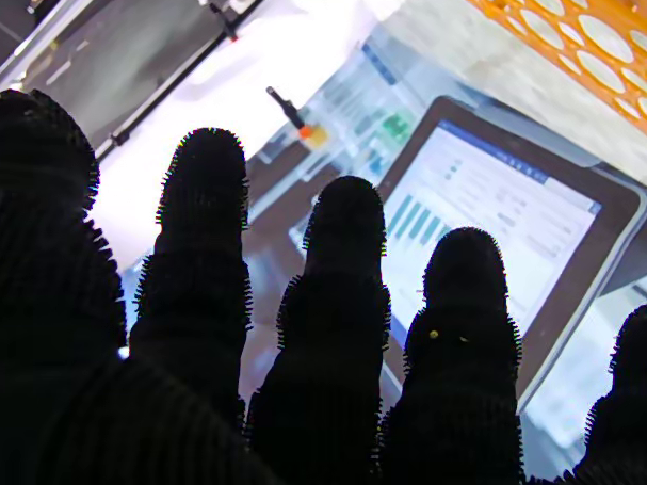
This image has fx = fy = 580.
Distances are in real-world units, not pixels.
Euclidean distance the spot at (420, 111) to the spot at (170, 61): 99cm.
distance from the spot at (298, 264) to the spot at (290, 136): 34cm.
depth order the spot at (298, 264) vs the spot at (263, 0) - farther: The spot at (263, 0).
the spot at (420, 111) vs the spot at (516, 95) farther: The spot at (420, 111).
